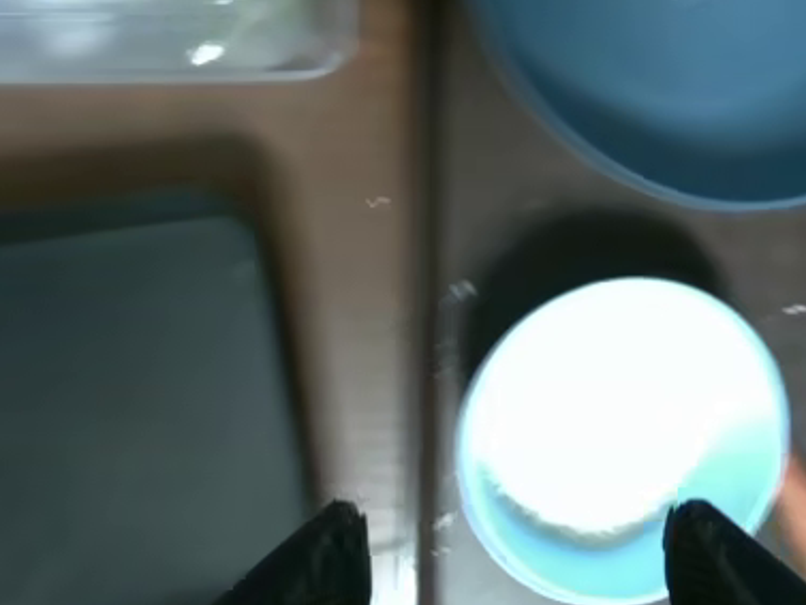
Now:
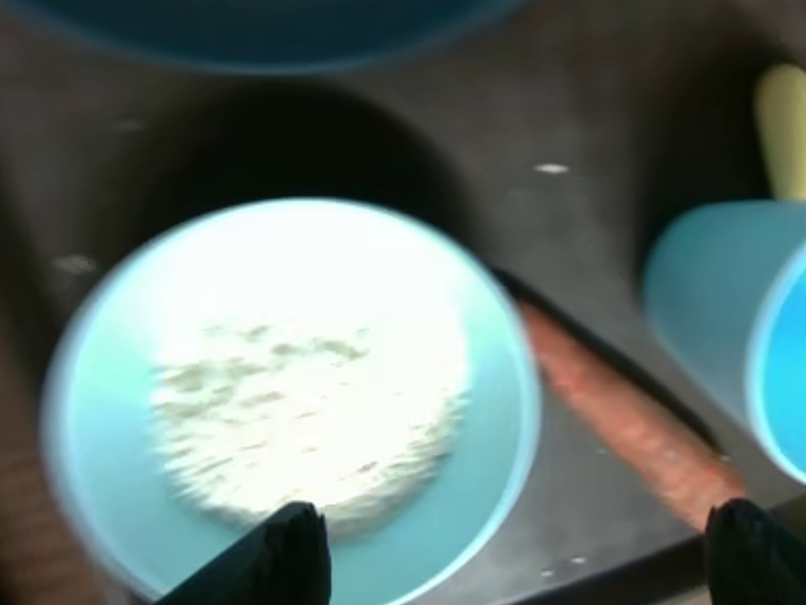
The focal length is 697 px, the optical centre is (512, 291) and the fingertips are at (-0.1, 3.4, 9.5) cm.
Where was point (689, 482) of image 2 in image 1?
out of view
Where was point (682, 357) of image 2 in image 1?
out of view
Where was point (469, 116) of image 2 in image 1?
[752, 258]
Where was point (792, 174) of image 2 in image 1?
out of view
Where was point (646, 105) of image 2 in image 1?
out of view
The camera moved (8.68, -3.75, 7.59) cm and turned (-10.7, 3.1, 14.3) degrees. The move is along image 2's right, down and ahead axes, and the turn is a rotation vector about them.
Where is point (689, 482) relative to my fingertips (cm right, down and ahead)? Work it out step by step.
In image 1: out of view, so can't triangulate
Estimated depth ≈ 24.3 cm
Right of the camera = (x - centre x) × depth / focal length = (689 - 512) × 24.3 / 697 = 6.2 cm
Down from the camera = (y - centre y) × depth / focal length = (482 - 291) × 24.3 / 697 = 6.7 cm
Offset = (right, down, depth) - fingertips = (6.2, 6.7, 24.3) - (-0.1, 3.4, 9.5) = (6.3, 3.3, 14.8) cm
Between the fingers? no
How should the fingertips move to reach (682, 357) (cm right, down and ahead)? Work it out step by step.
In image 1: out of view, so can't triangulate
Estimated depth ≈ 21.9 cm
Right of the camera = (x - centre x) × depth / focal length = (682 - 512) × 21.9 / 697 = 5.3 cm
Down from the camera = (y - centre y) × depth / focal length = (357 - 291) × 21.9 / 697 = 2.1 cm
Offset = (right, down, depth) - fingertips = (5.3, 2.1, 21.9) - (-0.1, 3.4, 9.5) = (5.4, -1.3, 12.4) cm
Between the fingers? no
